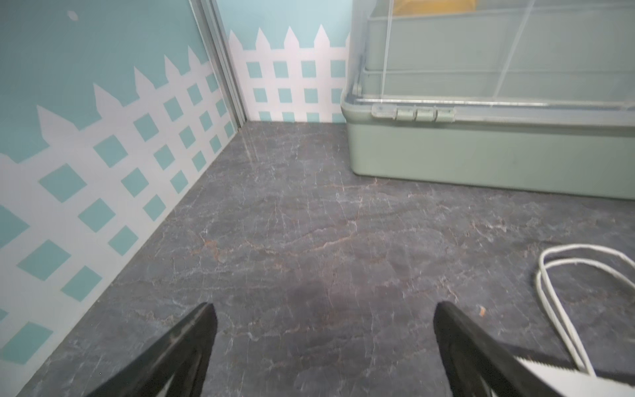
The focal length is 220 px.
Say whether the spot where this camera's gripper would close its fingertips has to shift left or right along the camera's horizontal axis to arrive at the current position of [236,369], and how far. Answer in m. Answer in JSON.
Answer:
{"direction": "left", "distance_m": 0.071}

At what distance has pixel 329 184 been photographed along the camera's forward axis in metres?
0.33

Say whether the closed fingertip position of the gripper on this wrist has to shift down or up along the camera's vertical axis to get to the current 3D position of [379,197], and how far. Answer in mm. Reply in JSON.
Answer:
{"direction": "up", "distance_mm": 45}

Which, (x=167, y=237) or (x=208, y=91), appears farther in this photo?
(x=208, y=91)

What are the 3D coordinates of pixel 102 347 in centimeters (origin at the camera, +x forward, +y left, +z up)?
(20.6, 20.3, -13.4)

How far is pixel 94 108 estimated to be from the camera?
0.27 m

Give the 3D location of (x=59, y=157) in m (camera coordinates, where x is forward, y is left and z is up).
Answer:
(0.241, 0.286, 0.036)

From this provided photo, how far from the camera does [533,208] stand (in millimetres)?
272

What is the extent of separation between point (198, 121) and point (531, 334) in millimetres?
534

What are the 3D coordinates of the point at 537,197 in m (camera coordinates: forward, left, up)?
(0.281, -0.276, -0.006)

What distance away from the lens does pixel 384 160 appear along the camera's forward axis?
0.943 ft

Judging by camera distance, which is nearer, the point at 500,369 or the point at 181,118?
the point at 500,369

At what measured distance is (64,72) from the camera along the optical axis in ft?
0.79

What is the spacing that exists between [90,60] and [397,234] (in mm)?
410

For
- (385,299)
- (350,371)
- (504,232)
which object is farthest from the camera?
(504,232)

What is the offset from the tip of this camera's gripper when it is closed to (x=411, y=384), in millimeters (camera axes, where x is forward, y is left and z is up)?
(74, -69, -87)

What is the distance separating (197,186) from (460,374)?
386mm

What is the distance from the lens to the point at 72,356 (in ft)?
0.67

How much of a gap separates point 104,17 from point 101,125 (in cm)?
12.3

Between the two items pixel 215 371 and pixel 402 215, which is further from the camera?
pixel 402 215

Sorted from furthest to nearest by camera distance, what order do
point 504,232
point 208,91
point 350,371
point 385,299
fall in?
1. point 208,91
2. point 504,232
3. point 385,299
4. point 350,371

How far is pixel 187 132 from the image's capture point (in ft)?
1.33

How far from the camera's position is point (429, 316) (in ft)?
0.66

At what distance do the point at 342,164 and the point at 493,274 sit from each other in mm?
230

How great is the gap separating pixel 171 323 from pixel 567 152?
431mm

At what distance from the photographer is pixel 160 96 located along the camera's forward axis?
34.9 centimetres

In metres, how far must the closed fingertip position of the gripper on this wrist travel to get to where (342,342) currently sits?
0.12
